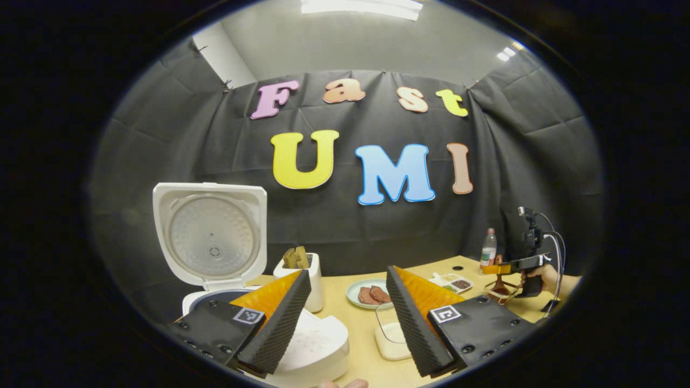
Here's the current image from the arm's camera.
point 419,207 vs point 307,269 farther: point 419,207
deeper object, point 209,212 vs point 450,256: point 450,256
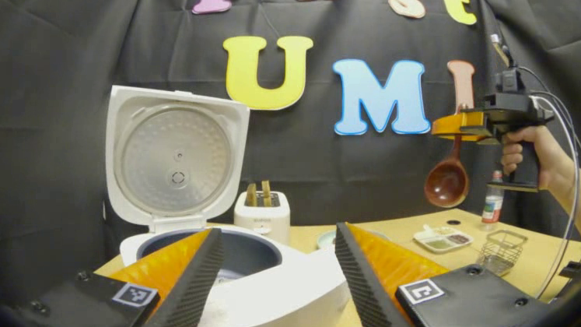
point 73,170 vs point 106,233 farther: point 106,233
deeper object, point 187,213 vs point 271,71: point 271,71
